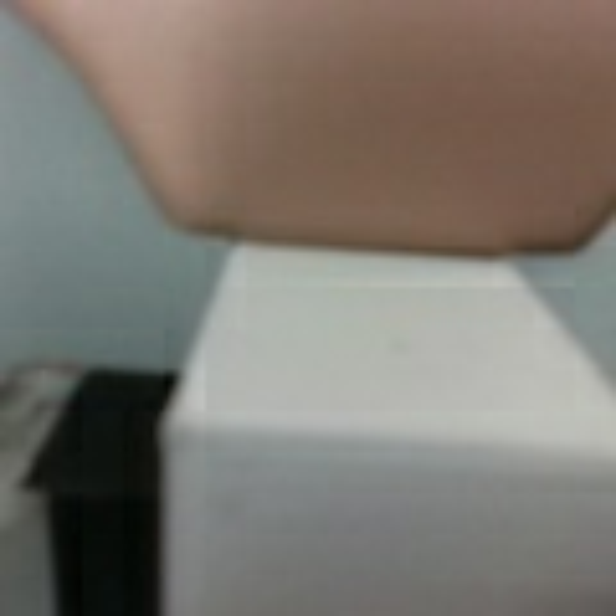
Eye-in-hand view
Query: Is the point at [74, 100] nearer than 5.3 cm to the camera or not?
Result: no
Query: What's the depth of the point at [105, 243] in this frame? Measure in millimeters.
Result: Around 137 mm.
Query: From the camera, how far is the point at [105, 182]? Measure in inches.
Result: Somewhere near 5.3 in.
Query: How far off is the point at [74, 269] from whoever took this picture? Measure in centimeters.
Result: 13.8 cm or so.
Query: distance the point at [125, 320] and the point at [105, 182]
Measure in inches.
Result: The distance is about 1.0 in.
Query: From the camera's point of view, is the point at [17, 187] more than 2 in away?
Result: yes
